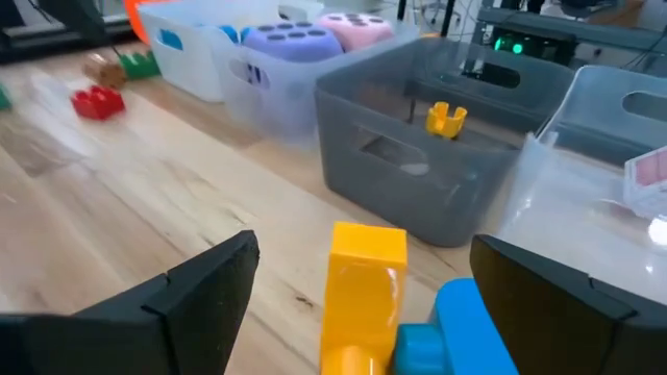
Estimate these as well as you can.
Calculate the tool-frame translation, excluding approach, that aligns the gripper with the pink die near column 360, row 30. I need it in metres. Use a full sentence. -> The alignment correction needed for the pink die near column 360, row 30 in the gripper frame is 0.015 metres right and 0.085 metres up.
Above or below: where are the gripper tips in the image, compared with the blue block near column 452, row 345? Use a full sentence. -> The gripper tips appear above the blue block near column 452, row 345 in the image.
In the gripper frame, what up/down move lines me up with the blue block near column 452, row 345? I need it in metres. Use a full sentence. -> The up/down move of the end effector in its own frame that lines it up with the blue block near column 452, row 345 is 0.056 metres down.
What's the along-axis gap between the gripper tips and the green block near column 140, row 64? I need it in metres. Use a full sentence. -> Along the tool axis, the green block near column 140, row 64 sits beyond the tool tip by 0.350 metres.
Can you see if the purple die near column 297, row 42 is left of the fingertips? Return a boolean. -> True
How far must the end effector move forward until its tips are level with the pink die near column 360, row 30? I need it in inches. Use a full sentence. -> The forward distance from the fingertips along the tool axis to the pink die near column 360, row 30 is 10.9 inches.
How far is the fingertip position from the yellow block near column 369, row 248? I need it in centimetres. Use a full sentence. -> The gap from the gripper tips to the yellow block near column 369, row 248 is around 3.1 centimetres.
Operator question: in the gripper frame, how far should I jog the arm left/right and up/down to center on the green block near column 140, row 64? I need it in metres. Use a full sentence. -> The in-plane displacement from the gripper axis to the green block near column 140, row 64 amounts to 0.252 metres left and 0.054 metres up.
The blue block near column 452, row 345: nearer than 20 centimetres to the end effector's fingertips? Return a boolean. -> True
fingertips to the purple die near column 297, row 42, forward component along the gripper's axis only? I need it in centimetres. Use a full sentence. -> Counting only the direction the gripper points, the purple die near column 297, row 42 is ahead of the jaw tips by 21.3 centimetres.
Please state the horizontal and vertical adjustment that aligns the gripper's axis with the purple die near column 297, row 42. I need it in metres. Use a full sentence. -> In the tool frame, pointing the fingers straight at the purple die near column 297, row 42 calls for a shift of 0.041 metres left and 0.072 metres up.
